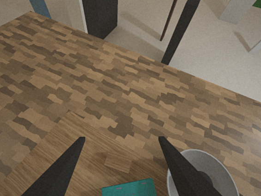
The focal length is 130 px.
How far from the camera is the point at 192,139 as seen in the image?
421 mm

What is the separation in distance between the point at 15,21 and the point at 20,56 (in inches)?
11.02

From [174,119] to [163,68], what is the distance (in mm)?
234

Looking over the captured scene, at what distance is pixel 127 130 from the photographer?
16.14 inches

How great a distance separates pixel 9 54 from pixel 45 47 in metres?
0.14

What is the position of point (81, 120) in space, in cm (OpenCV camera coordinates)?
(-15.7, 7.2, 40.7)

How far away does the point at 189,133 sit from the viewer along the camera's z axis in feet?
1.41

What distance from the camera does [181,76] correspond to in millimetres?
553

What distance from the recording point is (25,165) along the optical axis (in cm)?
33.1

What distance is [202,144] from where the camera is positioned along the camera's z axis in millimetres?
416

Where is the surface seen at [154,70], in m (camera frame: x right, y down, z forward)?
(0.102, -0.118, 0.554)

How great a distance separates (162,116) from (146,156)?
0.14 meters

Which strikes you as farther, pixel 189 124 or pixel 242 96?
pixel 242 96

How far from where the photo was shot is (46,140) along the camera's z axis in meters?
0.37

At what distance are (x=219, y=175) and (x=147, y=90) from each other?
0.32 meters

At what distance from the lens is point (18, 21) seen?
624 millimetres

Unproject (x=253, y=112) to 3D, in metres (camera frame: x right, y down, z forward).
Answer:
(0.455, 0.055, 0.500)

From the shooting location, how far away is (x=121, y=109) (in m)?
0.44

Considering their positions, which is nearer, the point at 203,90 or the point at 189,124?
the point at 189,124

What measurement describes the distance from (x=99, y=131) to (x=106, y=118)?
4.7cm
